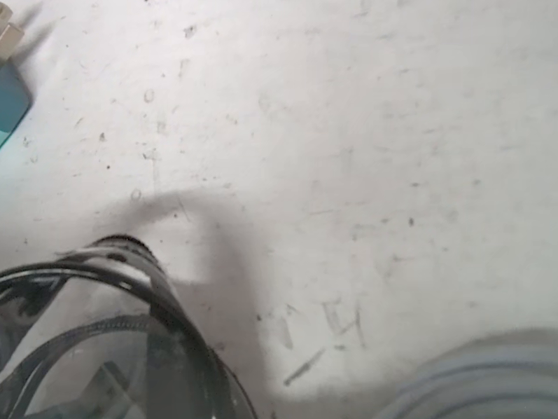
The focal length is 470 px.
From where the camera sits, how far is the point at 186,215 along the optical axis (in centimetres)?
12.8

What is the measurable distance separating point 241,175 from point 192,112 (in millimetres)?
25

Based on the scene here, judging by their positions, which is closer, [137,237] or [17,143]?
[137,237]

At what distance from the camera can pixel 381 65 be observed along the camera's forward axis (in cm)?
11.8

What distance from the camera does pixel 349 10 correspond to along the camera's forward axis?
124mm

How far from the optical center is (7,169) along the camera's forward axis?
0.522ft

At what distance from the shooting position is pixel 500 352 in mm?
95

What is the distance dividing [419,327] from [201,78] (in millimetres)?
85

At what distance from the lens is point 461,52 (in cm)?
11.2

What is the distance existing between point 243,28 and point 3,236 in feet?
0.341

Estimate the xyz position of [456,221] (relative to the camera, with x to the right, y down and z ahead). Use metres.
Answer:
(0.036, 0.003, 0.104)

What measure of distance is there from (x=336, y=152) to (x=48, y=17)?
4.89 inches

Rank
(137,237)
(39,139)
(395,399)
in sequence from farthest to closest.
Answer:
(39,139), (137,237), (395,399)

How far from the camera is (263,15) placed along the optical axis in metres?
0.133

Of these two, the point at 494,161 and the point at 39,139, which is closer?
the point at 494,161

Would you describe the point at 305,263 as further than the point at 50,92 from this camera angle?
No

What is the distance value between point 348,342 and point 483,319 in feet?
0.087

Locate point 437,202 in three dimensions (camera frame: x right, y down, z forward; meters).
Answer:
(0.033, -0.001, 0.106)

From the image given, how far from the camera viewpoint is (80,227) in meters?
0.141

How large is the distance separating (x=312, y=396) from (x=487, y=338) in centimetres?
3.7

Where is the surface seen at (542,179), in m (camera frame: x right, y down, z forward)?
(0.050, -0.005, 0.100)

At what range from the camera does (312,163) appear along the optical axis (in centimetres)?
11.8

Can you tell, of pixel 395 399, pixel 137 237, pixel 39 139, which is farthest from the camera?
pixel 39 139
